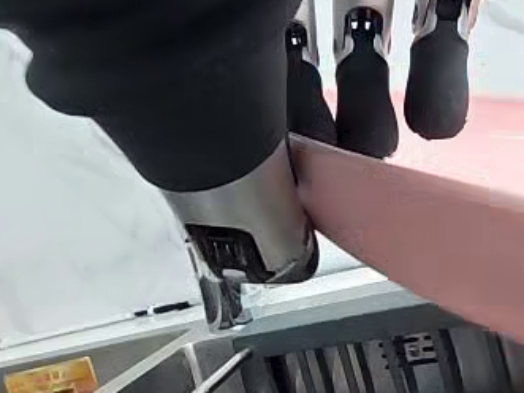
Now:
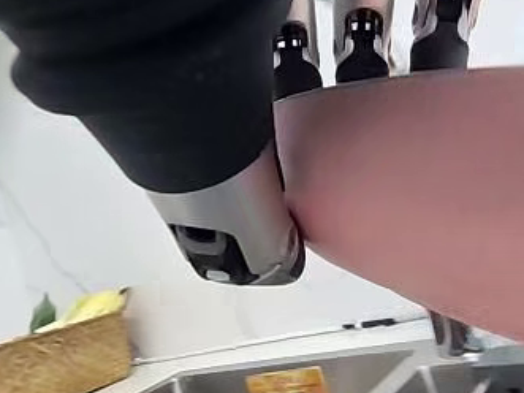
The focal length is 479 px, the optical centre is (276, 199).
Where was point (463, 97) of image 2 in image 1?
moved
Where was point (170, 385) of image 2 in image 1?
out of view
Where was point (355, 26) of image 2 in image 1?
on the gripper
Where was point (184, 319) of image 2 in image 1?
out of view
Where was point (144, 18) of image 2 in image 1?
on the gripper
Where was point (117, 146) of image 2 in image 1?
on the gripper
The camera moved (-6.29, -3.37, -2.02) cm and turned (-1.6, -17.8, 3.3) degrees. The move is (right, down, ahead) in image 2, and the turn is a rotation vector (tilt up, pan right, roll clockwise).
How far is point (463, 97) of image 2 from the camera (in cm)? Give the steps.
Match in image 1: it moved, so can't triangulate
Depth by eye ≈ 6.3 cm
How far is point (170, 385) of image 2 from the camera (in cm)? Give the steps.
Match in image 1: out of view, so can't triangulate
Depth by eye ≈ 57.6 cm
